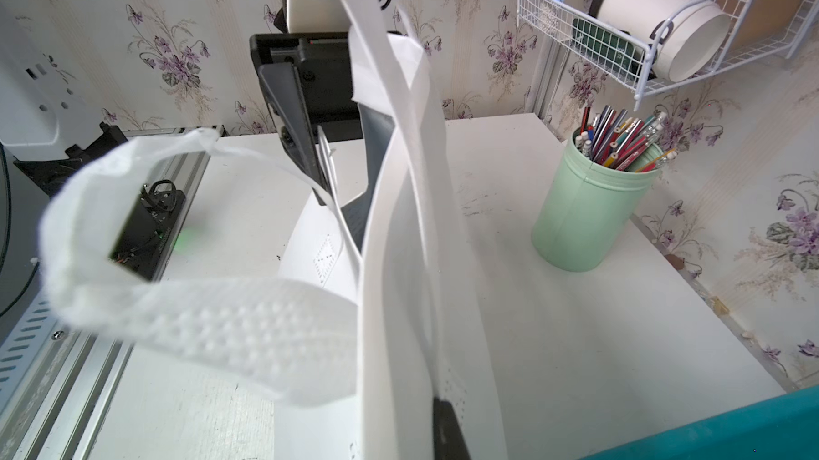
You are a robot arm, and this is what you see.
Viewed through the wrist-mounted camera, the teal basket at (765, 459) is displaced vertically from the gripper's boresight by nineteen centimetres down.
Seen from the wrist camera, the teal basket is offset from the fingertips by thirty centimetres right.
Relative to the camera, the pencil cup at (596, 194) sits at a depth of thirty-five centimetres.
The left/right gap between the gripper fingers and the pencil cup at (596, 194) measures nineteen centimetres right.
